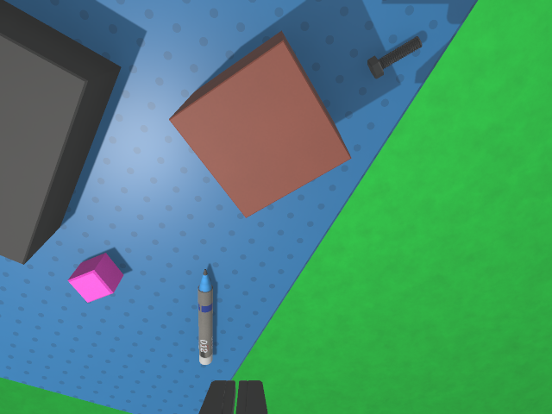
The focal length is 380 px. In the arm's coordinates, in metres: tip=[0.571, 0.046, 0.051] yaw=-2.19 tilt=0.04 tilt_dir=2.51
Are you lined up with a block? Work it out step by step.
Block: at (261, 128)
Going straight down, the gripper lands at: (258, 172)
Error right in the image: about 0.004 m
Error up in the image: about 0.042 m
Image right, in the arm's axes = (cos(yaw), sin(yaw)) = (cos(-2.19), sin(-2.19)) = (-0.580, -0.814)
Image up, in the arm's axes = (-sin(yaw), cos(yaw)) = (0.814, -0.580)
Move = error right * image right + error up * image up = 0.004 * (-0.580, -0.814) + 0.042 * (0.814, -0.580) = (0.032, -0.028) m
Target = tip + move = (0.571, 0.046) + (0.032, -0.028) = (0.603, 0.018) m
Length of the move = sqrt(0.032^2 + (-0.028)^2) = 0.043 m
Lined up (within 0.02 m)? 0.043 >= 0.02, so no
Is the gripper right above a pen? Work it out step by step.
Pen: at (205, 319)
Going straight down, the gripper lands at: (258, 172)
Error right in the image: about -0.040 m
Error up in the image: about -0.108 m
Image right, in the arm's axes = (cos(yaw), sin(yaw)) = (cos(-2.19), sin(-2.19)) = (-0.580, -0.814)
Image up, in the arm's axes = (-sin(yaw), cos(yaw)) = (0.814, -0.580)
Move = error right * image right + error up * image up = -0.040 * (-0.580, -0.814) + (-0.108) * (0.814, -0.580) = (-0.065, 0.095) m
Target = tip + move = (0.571, 0.046) + (-0.065, 0.095) = (0.506, 0.141) m
Length of the move = sqrt((-0.065)^2 + 0.095^2) = 0.115 m
Lined up (within 0.02 m)? 0.115 >= 0.02, so no
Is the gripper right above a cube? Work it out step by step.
Cube: at (96, 278)
Going straight down, the gripper lands at: (258, 172)
Error right in the image: about -0.102 m
Error up in the image: about -0.063 m
Image right, in the arm's axes = (cos(yaw), sin(yaw)) = (cos(-2.19), sin(-2.19)) = (-0.580, -0.814)
Image up, in the arm's axes = (-sin(yaw), cos(yaw)) = (0.814, -0.580)
Move = error right * image right + error up * image up = -0.102 * (-0.580, -0.814) + (-0.063) * (0.814, -0.580) = (0.008, 0.120) m
Target = tip + move = (0.571, 0.046) + (0.008, 0.120) = (0.579, 0.166) m
Length of the move = sqrt(0.008^2 + 0.120^2) = 0.120 m
Lined up (within 0.02 m)? 0.120 >= 0.02, so no
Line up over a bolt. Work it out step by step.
Bolt: at (392, 57)
Going straight down, the gripper lands at: (258, 172)
Error right in the image: about 0.067 m
Error up in the image: about 0.064 m
Image right, in the arm's axes = (cos(yaw), sin(yaw)) = (cos(-2.19), sin(-2.19)) = (-0.580, -0.814)
Image up, in the arm's axes = (-sin(yaw), cos(yaw)) = (0.814, -0.580)
Move = error right * image right + error up * image up = 0.067 * (-0.580, -0.814) + 0.064 * (0.814, -0.580) = (0.013, -0.092) m
Target = tip + move = (0.571, 0.046) + (0.013, -0.092) = (0.584, -0.046) m
Length of the move = sqrt(0.013^2 + (-0.092)^2) = 0.093 m
Lined up already (within 0.02 m)? 0.093 >= 0.02, so no
